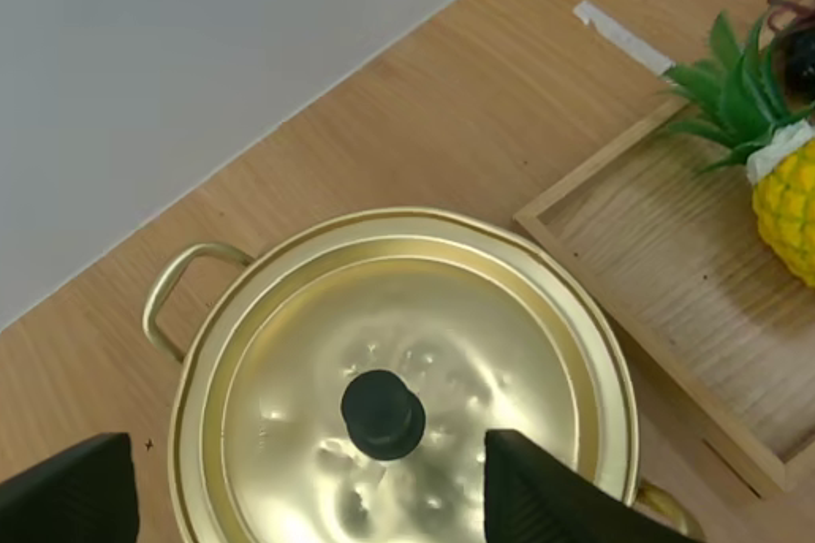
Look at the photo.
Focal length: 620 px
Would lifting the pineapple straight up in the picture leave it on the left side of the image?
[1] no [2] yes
1
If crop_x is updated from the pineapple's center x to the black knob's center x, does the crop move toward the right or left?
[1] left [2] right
1
